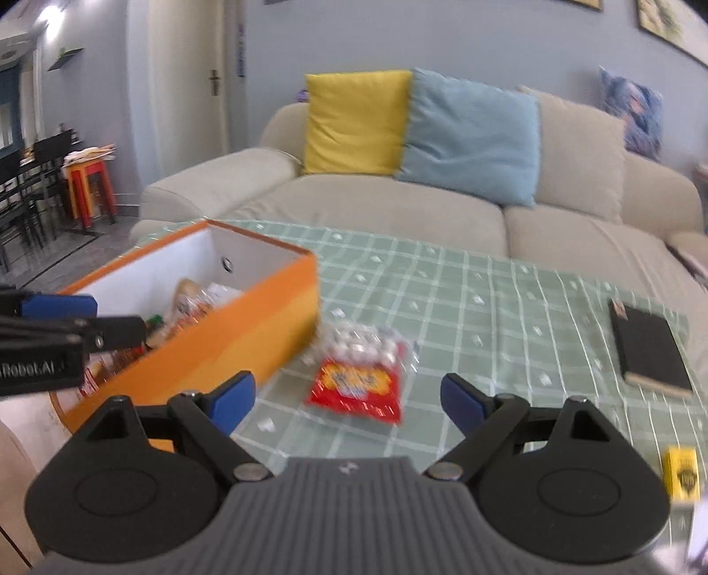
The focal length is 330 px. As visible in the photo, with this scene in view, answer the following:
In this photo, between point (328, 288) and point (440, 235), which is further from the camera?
point (440, 235)

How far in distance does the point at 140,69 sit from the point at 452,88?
207.7cm

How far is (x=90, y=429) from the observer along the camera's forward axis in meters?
0.06

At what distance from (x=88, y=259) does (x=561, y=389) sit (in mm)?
2231

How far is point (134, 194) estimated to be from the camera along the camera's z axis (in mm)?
1991

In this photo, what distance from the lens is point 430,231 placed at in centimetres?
68.5

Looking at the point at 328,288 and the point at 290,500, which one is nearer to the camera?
the point at 290,500

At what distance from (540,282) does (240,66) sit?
2889mm

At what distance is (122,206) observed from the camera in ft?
6.77

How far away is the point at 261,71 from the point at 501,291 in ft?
5.00

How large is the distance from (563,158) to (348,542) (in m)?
1.13

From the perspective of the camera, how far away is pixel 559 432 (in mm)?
65

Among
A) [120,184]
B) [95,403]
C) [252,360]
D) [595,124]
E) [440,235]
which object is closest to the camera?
[95,403]

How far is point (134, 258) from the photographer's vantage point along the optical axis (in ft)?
1.19

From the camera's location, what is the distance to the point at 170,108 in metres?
1.94

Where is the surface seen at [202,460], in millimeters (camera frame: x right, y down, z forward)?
(-33, 37, 63)

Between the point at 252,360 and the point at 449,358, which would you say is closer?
the point at 252,360

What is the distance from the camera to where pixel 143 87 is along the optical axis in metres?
1.60

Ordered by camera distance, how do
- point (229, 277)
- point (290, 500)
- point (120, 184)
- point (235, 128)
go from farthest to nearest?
1. point (235, 128)
2. point (120, 184)
3. point (229, 277)
4. point (290, 500)

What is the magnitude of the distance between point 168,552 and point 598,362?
486 mm

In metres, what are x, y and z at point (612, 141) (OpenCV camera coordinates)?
(0.886, -0.527, 0.762)

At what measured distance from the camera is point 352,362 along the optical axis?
1.095ft

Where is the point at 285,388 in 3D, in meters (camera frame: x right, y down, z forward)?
(-0.069, 0.096, 0.342)
